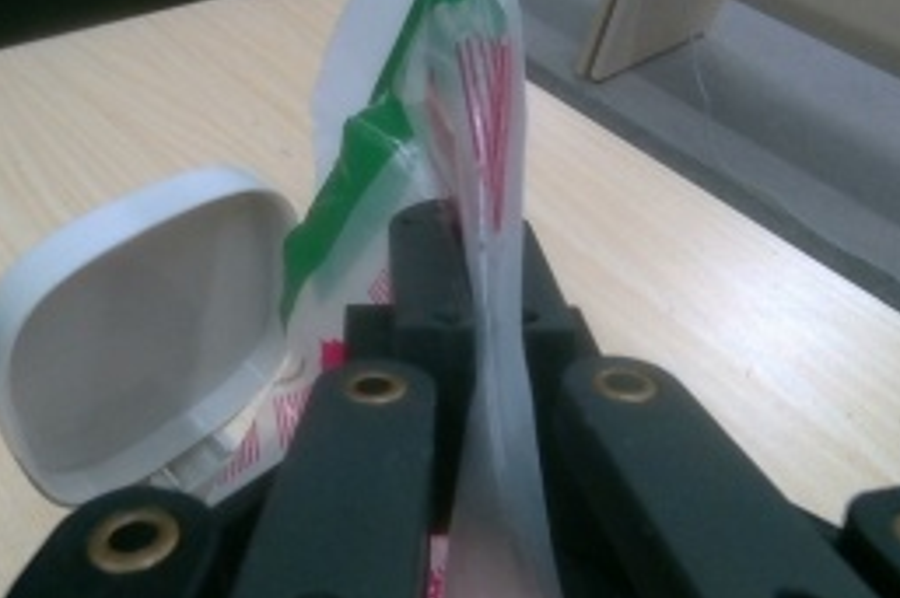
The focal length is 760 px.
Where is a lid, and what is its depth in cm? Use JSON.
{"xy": [131, 337], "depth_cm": 16.3}
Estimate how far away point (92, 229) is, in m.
0.14
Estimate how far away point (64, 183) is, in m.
0.41
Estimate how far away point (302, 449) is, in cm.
6.2
